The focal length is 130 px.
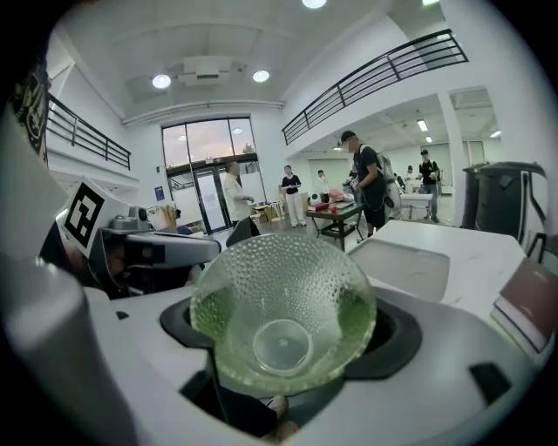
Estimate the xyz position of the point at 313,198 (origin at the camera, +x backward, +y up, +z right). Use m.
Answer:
(-3.816, 0.650, 0.901)

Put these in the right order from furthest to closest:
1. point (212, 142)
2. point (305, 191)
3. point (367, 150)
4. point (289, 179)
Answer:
1. point (305, 191)
2. point (212, 142)
3. point (289, 179)
4. point (367, 150)

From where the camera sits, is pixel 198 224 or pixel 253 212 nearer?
pixel 198 224

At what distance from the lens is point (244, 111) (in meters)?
4.481

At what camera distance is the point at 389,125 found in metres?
2.572

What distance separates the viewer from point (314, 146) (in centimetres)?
452.1

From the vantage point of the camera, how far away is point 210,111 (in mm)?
3842

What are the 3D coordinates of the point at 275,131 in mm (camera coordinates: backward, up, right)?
(-5193, 3904, -351)

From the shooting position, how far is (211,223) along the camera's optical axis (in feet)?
15.430

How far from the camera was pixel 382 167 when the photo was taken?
4.312ft

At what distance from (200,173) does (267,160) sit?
2691mm

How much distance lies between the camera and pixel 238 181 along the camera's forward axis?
16.459ft

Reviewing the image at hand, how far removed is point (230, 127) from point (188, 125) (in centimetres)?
168.9

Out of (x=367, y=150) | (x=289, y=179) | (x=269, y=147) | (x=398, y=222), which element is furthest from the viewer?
(x=269, y=147)

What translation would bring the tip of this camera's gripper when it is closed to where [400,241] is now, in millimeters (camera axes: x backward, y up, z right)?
(-324, -36, 488)

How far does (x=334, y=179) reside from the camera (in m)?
6.314

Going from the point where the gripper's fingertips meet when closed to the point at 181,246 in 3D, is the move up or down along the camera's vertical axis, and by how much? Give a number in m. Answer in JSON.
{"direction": "up", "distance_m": 0.026}

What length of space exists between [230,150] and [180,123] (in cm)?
236.0

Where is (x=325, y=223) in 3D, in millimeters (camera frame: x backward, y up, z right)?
(-3286, -86, 1092)

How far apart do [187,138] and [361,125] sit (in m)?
5.825

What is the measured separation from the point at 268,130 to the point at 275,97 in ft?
4.958

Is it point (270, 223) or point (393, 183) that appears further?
point (270, 223)

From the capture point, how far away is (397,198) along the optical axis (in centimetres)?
139.9

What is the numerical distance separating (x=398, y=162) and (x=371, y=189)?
523.7 cm

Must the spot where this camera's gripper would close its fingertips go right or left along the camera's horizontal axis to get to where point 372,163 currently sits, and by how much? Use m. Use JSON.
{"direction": "right", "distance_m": 1.008}

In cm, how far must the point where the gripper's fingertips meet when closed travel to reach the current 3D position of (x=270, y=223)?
445.6

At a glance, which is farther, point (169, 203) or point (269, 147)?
point (269, 147)
